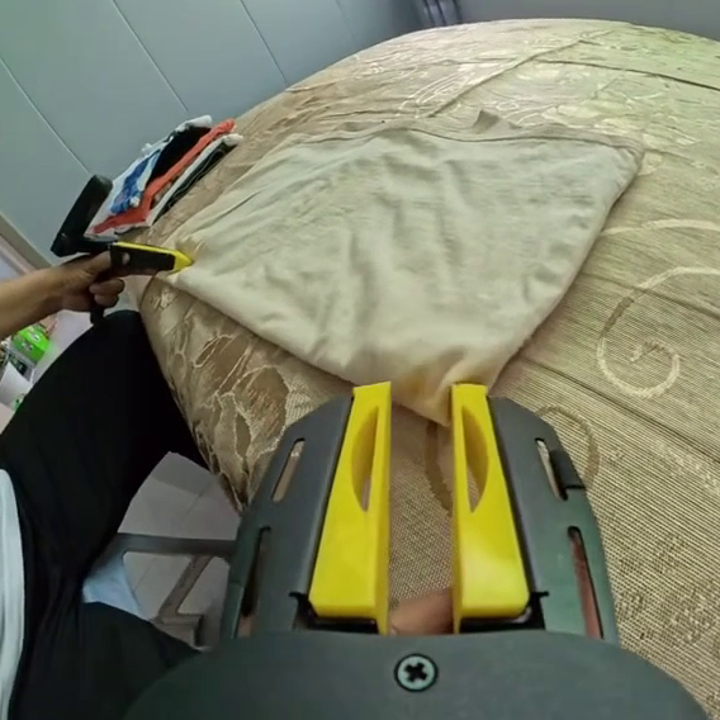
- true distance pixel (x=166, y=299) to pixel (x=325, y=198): 28.6 cm
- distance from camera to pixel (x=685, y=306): 18.5 cm
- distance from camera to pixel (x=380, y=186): 41.8 cm
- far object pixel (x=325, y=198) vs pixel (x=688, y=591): pixel (x=325, y=198)
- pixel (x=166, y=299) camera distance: 52.0 cm
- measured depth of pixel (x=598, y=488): 15.1 cm
